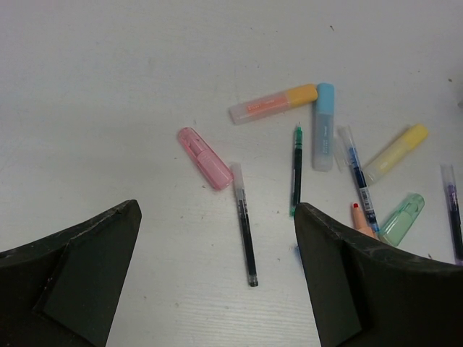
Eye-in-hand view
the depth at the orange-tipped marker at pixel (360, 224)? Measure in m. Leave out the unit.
0.351
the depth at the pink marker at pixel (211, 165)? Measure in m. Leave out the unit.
0.328
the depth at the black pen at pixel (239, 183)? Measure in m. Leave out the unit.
0.338
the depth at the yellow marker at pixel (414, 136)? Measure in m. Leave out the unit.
0.384
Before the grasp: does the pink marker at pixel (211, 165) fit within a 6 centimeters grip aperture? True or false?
True.
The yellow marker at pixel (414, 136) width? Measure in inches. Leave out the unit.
0.9
